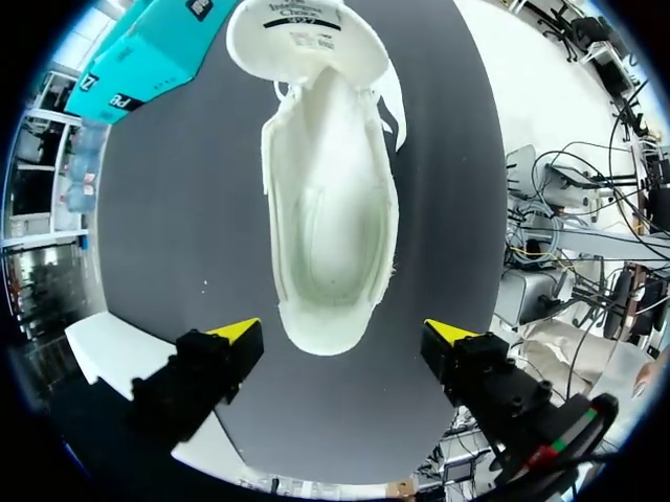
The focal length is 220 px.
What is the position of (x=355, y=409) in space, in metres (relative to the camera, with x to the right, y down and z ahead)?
(0.021, 0.219, 0.235)

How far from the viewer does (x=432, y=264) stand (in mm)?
209

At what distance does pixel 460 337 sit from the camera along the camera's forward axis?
72 mm

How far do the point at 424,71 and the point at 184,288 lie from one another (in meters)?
0.40

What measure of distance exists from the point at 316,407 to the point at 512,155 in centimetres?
110.5

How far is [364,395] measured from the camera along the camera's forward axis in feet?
0.76

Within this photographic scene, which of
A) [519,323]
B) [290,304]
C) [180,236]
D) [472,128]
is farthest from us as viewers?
[519,323]

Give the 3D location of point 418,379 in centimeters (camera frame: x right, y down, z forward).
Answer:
(9.7, 16.5, 22.5)

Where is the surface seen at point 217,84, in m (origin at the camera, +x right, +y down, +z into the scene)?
(-0.163, -0.215, 0.199)

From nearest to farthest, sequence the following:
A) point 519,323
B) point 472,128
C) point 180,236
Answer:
point 472,128 → point 180,236 → point 519,323

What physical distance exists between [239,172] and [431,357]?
9.23 inches

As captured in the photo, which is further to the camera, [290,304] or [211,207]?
[211,207]

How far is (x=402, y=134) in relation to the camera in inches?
7.71

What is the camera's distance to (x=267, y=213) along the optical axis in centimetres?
21.3

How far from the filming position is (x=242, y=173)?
0.689 ft

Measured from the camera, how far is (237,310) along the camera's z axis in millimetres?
228

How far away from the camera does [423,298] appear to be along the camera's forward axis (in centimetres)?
21.3

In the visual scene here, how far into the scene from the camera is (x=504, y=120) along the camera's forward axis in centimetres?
81.9

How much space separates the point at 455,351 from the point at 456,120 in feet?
0.77

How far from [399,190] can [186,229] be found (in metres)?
0.25

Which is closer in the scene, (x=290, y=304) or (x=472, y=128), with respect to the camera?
(x=290, y=304)

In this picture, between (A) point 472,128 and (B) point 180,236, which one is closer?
(A) point 472,128

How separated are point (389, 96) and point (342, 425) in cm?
42.4
